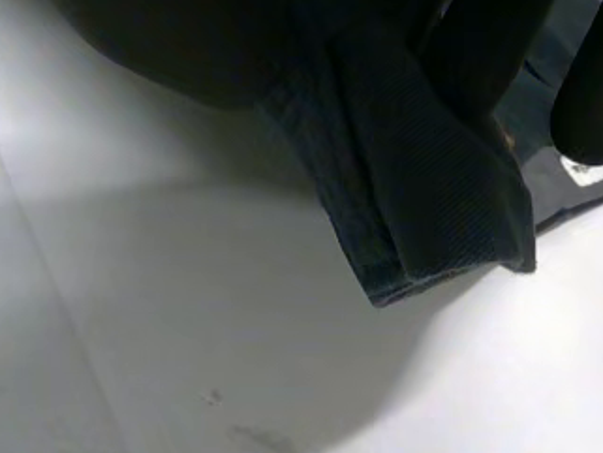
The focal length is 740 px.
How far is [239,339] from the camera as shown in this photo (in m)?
0.18

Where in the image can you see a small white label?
(594, 170)

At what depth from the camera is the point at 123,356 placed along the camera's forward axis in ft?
0.52

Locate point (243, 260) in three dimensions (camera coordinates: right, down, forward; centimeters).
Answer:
(-1.4, 0.8, 19.1)

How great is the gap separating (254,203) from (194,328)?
4.5cm

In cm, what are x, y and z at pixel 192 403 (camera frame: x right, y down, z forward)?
(-2.2, 3.6, 16.1)

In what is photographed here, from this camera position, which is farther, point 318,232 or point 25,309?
point 318,232

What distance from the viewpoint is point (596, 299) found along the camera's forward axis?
0.28 meters

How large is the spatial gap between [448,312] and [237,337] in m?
0.08

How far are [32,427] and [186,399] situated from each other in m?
0.03

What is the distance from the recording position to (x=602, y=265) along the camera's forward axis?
30.2cm

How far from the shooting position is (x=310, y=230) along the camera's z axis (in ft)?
0.69

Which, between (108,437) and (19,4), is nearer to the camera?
(108,437)

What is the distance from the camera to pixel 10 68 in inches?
7.25

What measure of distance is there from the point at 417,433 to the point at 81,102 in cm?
11.9

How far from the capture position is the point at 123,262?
0.563ft

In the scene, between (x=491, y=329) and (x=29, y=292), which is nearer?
(x=29, y=292)

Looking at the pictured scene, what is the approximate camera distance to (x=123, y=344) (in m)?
0.16
